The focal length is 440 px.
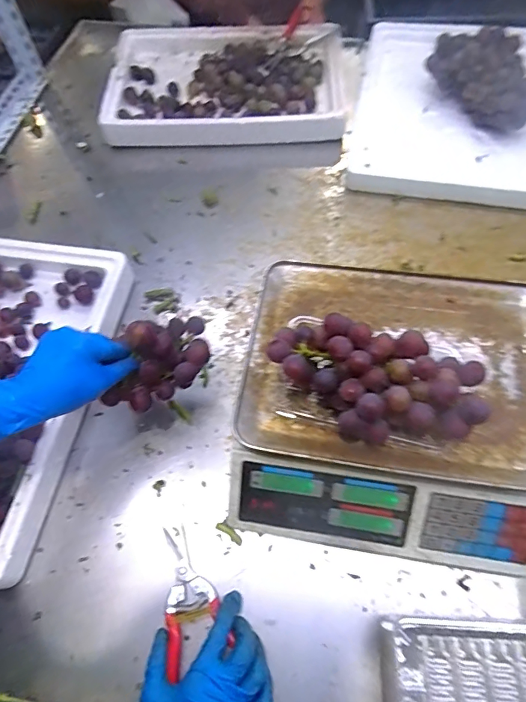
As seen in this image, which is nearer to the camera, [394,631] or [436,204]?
[394,631]

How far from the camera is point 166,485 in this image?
53.8cm

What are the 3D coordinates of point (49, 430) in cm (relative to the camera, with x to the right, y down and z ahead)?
(-25.8, 9.6, 53.2)

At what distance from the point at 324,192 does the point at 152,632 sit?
69.6cm

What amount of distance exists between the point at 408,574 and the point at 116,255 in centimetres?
57.3

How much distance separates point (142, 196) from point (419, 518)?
2.308ft

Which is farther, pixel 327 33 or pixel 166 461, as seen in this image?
pixel 327 33

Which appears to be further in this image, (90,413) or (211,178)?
(211,178)

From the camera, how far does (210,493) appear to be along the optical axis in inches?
20.99

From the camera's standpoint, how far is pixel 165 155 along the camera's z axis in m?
0.87

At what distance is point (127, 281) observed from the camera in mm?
677

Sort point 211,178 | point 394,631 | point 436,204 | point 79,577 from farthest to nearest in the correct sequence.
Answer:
1. point 211,178
2. point 436,204
3. point 79,577
4. point 394,631

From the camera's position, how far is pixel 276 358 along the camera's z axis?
41.9 centimetres

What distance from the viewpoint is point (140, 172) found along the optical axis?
859 mm

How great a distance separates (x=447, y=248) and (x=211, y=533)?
1.801 ft

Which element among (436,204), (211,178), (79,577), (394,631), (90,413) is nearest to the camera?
(394,631)

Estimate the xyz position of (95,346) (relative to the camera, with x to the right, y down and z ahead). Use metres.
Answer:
(-0.164, -0.005, 0.432)

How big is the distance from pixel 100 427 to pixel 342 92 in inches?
30.01

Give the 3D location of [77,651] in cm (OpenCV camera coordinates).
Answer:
(-19.6, 31.8, 46.1)

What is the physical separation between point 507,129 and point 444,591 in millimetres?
760

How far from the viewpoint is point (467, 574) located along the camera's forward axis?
47.7 cm

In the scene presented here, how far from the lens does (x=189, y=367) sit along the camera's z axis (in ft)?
1.59

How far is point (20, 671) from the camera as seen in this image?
0.46 metres
